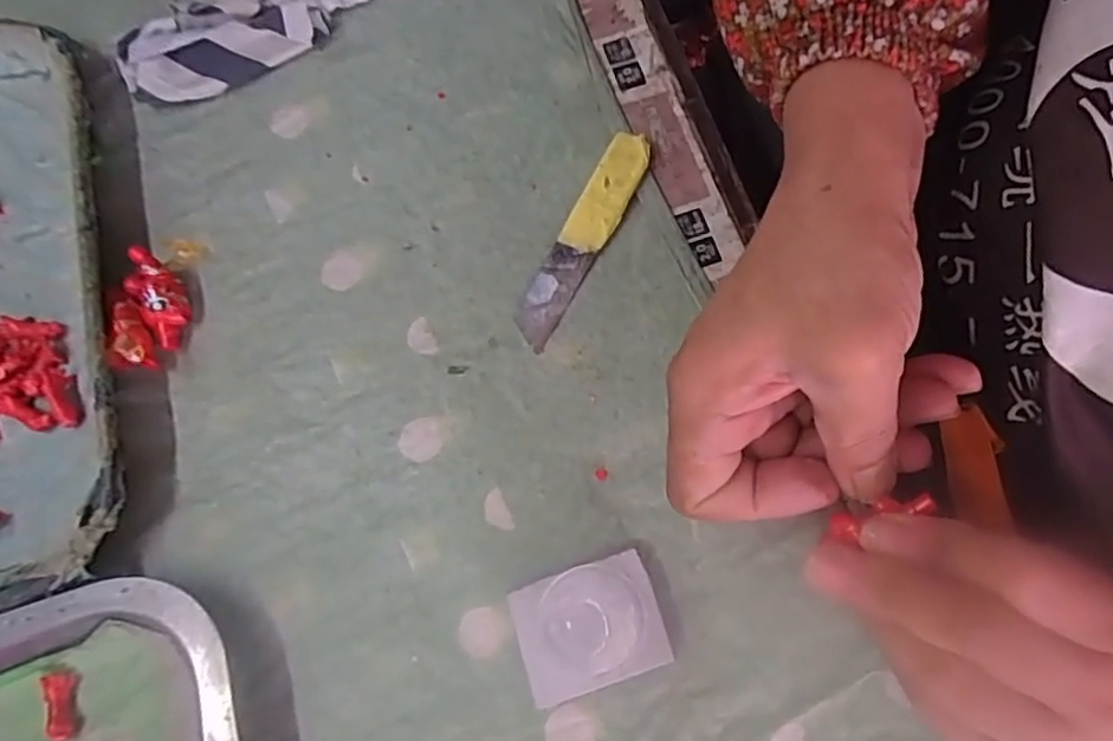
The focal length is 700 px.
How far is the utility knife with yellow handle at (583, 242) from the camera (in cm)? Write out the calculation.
Edge pixels: (642, 135), (525, 340)
True size ~ 10.1 cm
Size in pixels = sqrt((642 - 525)**2 + (340 - 135)**2) = 236 px
Depth = focal length * true size / size in pixels = 700 * 10.1 / 236 = 30.0 cm
